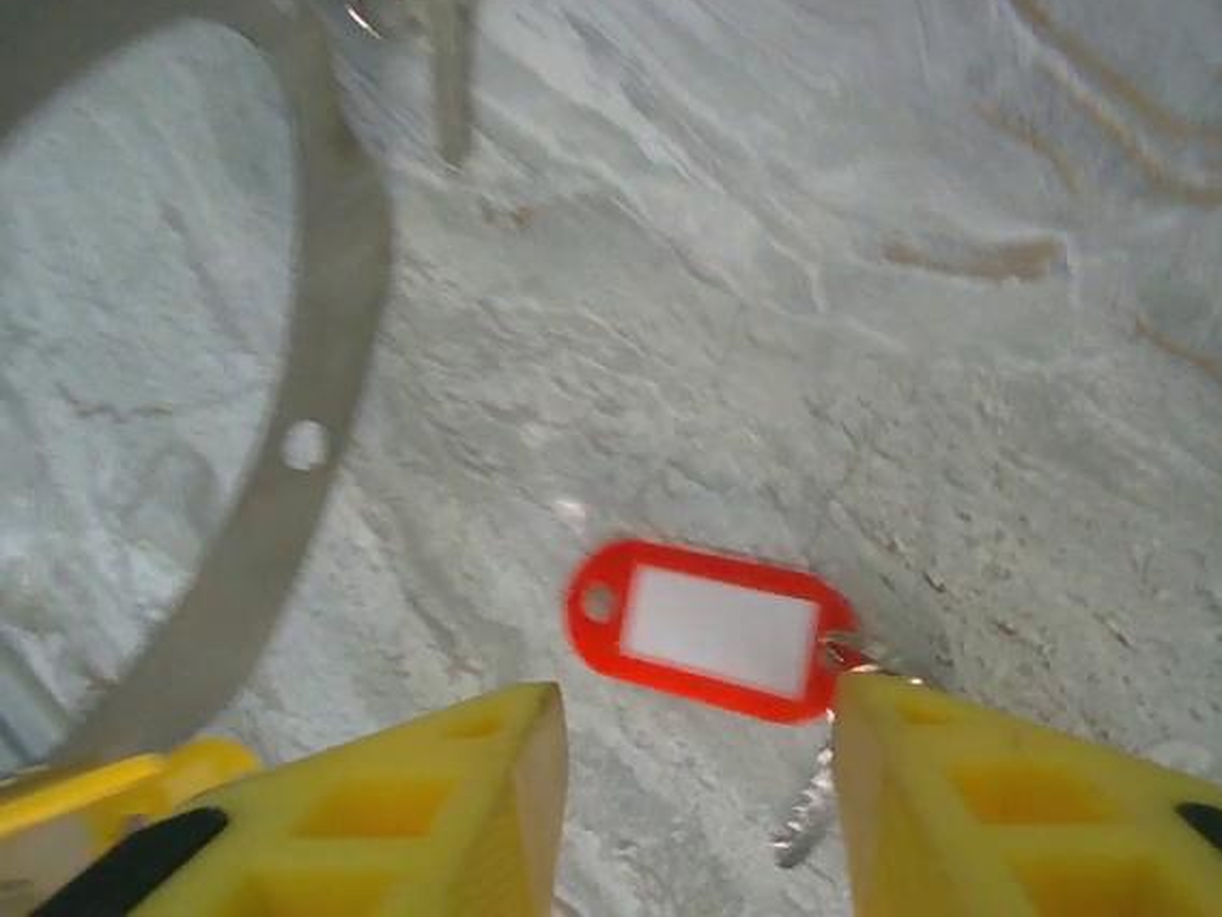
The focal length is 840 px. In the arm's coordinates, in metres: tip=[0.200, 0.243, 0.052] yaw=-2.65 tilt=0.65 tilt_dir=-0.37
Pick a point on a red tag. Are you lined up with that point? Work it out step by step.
Red tag: at (723, 631)
Going straight down, the gripper lands at: (809, 641)
Gap right in the image: about -0.014 m
Gap up in the image: about -0.001 m
Image right, in the arm's axes = (cos(yaw), sin(yaw)) = (cos(-2.65), sin(-2.65)) = (-0.882, -0.472)
Image up, in the arm's axes = (-sin(yaw), cos(yaw)) = (0.472, -0.882)
Move = gap right * image right + gap up * image up = -0.014 * (-0.882, -0.472) + (-0.001) * (0.472, -0.882) = (0.012, 0.007) m
New position = tip + move = (0.200, 0.243) + (0.012, 0.007) = (0.212, 0.250) m
Distance to move = sqrt(0.012^2 + 0.007^2) = 0.014 m
Lined up (within 0.02 m)? 0.014 < 0.02, so yes
